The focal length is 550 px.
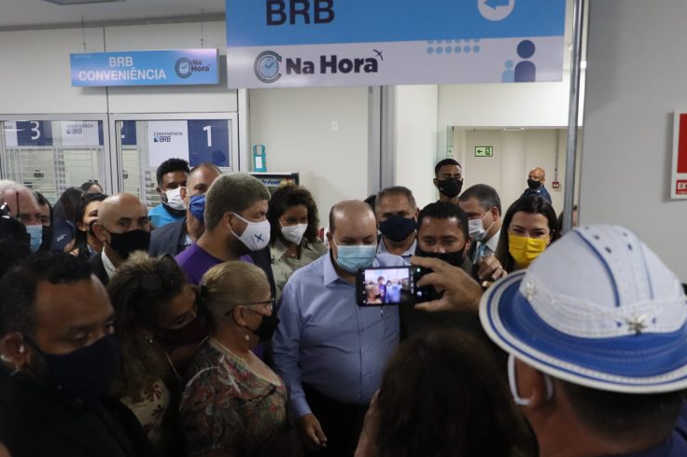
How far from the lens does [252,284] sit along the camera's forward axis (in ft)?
6.26

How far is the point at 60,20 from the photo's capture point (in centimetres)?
670

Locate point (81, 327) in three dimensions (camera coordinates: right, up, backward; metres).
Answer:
(-0.68, -0.26, -1.44)

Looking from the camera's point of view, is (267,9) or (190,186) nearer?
(267,9)

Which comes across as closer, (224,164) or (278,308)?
(278,308)

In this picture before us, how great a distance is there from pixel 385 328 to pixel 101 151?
5.86m

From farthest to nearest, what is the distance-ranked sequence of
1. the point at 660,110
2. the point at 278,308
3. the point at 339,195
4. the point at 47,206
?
the point at 339,195 > the point at 47,206 > the point at 278,308 > the point at 660,110

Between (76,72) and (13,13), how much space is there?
0.86m

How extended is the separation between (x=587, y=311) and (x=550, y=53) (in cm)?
147

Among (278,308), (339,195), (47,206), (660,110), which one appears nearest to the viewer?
(660,110)

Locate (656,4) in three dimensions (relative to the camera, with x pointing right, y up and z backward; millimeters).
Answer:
(1086, 778, -1919)

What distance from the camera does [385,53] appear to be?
2208 mm

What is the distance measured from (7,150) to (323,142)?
13.7 feet

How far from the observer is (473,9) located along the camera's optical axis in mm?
2104

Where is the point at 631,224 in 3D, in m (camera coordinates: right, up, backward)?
(1.07, 0.02, -2.05)

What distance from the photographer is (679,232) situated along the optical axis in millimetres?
2027

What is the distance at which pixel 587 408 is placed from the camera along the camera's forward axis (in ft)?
2.88

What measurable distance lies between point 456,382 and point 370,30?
156 centimetres

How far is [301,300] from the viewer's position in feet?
7.63

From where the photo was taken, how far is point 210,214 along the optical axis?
2568 millimetres

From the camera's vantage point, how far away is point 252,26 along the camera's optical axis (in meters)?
2.33

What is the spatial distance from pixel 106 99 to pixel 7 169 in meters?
1.68

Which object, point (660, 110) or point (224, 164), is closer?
point (660, 110)
